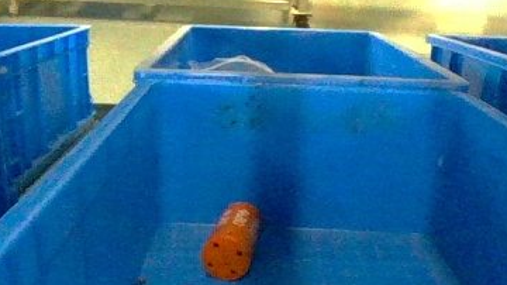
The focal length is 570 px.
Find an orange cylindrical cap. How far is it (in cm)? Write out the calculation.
Location: (233, 239)
Edges: (211, 236), (255, 246)
Span in pixels = √((255 - 211)² + (246 - 236)²) = 45 px
Physical span ≈ 4.1 cm
Distance = focal length · physical span / span in pixels = 570 · 4.1 / 45 = 51.9 cm
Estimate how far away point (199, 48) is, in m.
0.935
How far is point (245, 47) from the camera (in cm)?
94.5
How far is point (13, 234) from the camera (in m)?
0.234
